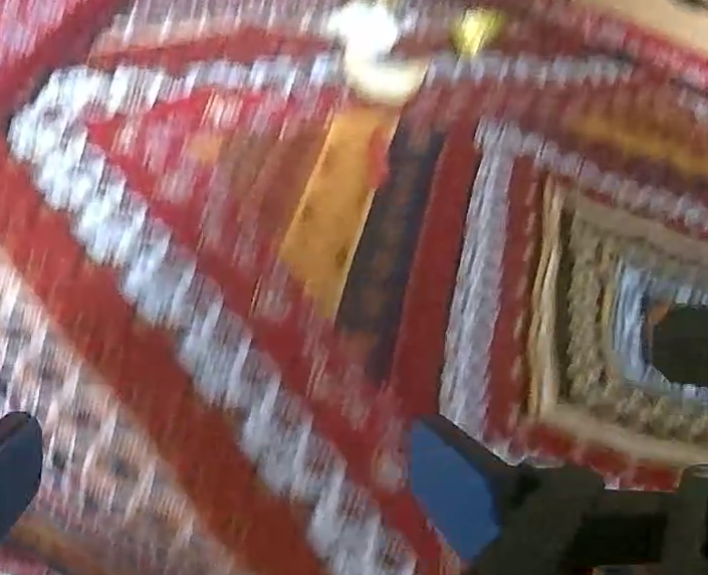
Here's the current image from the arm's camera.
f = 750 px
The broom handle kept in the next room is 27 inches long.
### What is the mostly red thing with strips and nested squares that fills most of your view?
A patchwork textile

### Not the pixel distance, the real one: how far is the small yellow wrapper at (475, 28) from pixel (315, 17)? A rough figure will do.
15cm

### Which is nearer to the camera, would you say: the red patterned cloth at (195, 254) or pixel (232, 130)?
The red patterned cloth at (195, 254)

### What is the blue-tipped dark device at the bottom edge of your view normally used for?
Gripping and picking things up

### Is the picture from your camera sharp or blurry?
Blurry, with motion blur

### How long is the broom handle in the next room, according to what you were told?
27 inches

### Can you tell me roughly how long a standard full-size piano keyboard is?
A standard 88-key piano keyboard is roughly 1.2 metres long.

